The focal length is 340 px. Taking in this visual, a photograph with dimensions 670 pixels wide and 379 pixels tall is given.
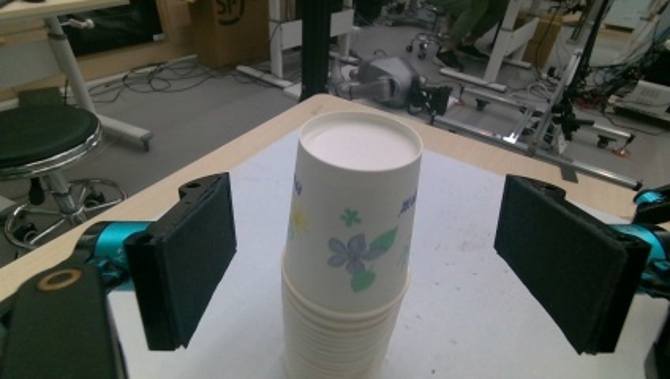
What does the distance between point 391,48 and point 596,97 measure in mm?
1616

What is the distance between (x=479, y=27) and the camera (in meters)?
2.763

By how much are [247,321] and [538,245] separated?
0.808 feet

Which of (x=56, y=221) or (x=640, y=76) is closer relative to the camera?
(x=56, y=221)

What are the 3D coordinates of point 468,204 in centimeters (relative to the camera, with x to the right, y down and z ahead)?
(16.2, 1.9, 41.5)

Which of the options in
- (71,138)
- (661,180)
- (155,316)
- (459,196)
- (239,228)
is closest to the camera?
(155,316)

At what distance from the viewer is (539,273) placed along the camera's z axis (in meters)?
0.085

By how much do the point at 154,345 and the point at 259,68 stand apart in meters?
2.536

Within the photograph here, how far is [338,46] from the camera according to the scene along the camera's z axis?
278.3 centimetres

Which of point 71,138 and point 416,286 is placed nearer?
point 416,286

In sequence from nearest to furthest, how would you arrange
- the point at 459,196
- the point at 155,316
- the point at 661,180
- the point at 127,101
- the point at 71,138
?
1. the point at 155,316
2. the point at 459,196
3. the point at 71,138
4. the point at 661,180
5. the point at 127,101

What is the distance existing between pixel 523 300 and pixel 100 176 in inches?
62.59

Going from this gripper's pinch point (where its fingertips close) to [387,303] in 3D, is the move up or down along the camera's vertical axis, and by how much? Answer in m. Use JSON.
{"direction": "down", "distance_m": 0.052}

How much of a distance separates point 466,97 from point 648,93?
1.081 meters

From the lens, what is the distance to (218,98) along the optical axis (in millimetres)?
2041

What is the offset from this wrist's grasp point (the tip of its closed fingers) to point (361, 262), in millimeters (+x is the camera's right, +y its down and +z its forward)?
(2, 25, 39)

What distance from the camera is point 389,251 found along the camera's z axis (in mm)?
155

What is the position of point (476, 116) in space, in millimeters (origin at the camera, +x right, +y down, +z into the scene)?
(853, -442, 2066)

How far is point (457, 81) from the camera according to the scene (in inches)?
99.48

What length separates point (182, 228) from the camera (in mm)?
74

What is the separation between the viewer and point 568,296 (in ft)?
0.248

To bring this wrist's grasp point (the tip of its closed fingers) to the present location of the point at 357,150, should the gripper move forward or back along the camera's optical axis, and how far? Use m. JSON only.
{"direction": "forward", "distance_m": 0.035}

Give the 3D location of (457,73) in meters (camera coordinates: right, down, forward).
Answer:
(0.918, -0.870, 2.566)

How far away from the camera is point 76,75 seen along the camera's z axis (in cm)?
147.3

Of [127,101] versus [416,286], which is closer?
[416,286]

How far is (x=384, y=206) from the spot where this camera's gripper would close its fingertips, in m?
0.028

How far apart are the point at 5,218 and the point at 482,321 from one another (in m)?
1.430
